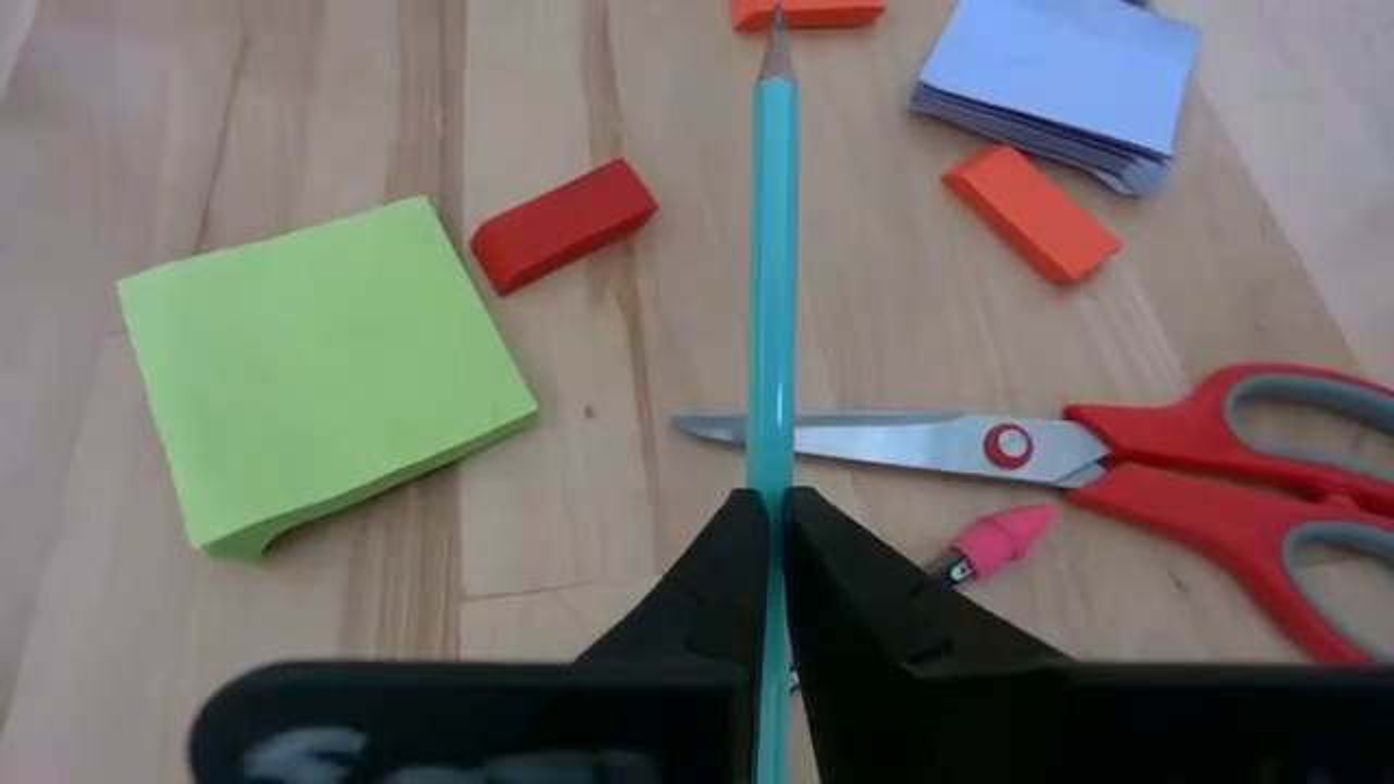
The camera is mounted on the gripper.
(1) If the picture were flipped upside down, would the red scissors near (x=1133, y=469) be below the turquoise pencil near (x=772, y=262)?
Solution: no
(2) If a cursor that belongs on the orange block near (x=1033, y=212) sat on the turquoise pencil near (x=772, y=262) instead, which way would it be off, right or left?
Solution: left
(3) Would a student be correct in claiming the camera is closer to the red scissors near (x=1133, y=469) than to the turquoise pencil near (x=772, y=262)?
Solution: no
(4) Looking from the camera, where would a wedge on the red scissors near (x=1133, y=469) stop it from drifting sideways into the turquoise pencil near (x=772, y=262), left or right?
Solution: left
